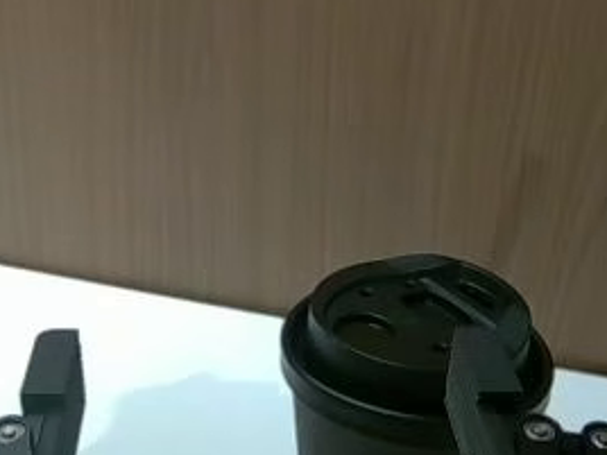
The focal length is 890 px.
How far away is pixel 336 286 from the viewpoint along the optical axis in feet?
1.03

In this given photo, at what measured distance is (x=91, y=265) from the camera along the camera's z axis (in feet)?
1.70

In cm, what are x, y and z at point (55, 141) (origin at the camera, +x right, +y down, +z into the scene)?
(-13.9, -4.8, 48.7)

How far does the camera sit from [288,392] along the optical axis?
0.44 meters

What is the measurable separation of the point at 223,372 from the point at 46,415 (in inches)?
11.59

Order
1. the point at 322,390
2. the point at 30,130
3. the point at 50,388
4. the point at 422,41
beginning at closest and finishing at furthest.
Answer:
the point at 50,388
the point at 322,390
the point at 422,41
the point at 30,130

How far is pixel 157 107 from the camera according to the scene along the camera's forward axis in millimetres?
463

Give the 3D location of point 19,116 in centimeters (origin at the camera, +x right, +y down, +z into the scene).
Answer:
(-16.0, -6.2, 48.5)

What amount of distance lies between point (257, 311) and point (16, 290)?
0.14 metres

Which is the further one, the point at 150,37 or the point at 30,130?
the point at 30,130

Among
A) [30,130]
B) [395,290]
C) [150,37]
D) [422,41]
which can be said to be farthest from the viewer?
[30,130]

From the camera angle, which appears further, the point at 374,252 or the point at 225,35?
the point at 374,252

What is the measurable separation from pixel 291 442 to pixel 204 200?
0.466 ft

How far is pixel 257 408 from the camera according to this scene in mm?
424

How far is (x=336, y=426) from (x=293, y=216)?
203mm

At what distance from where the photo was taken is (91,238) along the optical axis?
0.51m

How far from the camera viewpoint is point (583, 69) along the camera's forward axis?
409 mm

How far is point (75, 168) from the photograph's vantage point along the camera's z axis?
0.49 meters

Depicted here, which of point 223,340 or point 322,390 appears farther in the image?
point 223,340

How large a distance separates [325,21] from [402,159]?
0.08m

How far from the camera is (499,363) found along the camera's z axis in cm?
17.0

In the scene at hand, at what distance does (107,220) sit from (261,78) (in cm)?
12.9

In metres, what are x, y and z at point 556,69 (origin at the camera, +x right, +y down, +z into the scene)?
(0.113, -0.072, 0.411)
